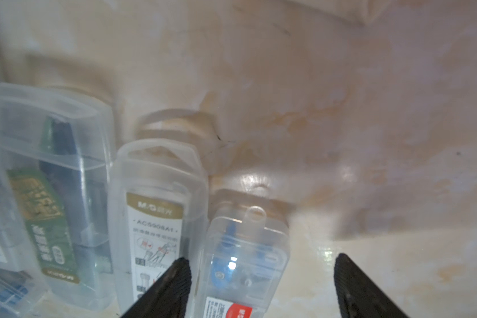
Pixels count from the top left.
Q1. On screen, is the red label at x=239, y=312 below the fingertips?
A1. Yes.

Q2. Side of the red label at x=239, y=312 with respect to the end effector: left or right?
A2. Left, I think.

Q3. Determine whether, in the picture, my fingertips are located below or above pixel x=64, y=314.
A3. In the picture, the fingertips are above pixel x=64, y=314.

